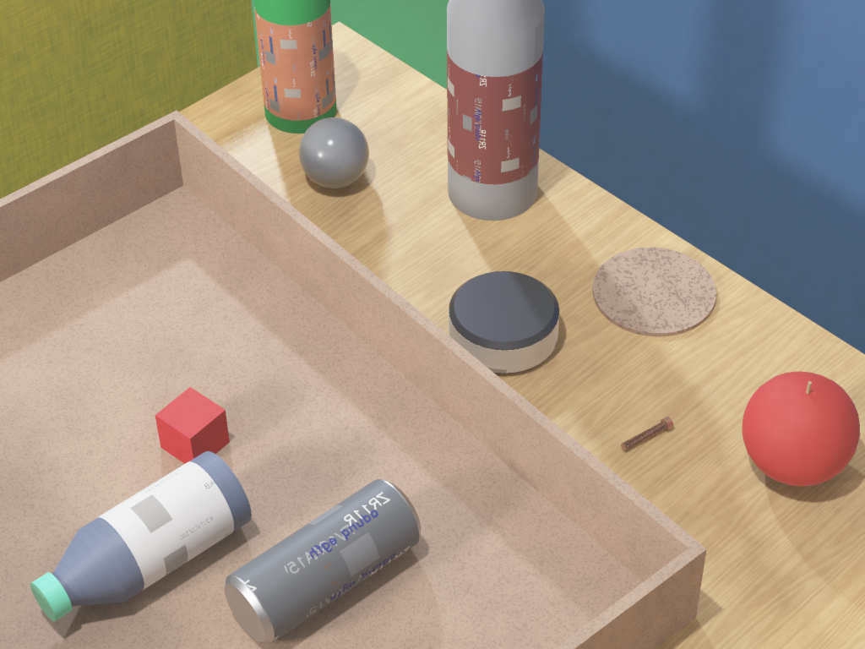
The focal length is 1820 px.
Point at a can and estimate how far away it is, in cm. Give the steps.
Location: (505, 320)
Edge pixels: (448, 322), (558, 322)
Size in pixels = 558 − 448 = 110 px
True size ≈ 8.4 cm
Distance = focal length × true size ÷ size in pixels = 1820 × 8.4 ÷ 110 = 139.0 cm
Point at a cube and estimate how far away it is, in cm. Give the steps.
Location: (192, 426)
Edge pixels: (166, 449), (220, 406)
Size in pixels = √((220 − 166)² + (449 − 406)²) = 69 px
True size ≈ 5.3 cm
Distance = focal length × true size ÷ size in pixels = 1820 × 5.3 ÷ 69 = 139.8 cm
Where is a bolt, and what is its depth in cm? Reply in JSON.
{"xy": [649, 433], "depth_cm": 134.4}
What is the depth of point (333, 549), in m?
1.21
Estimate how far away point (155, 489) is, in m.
1.24
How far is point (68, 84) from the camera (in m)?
1.72
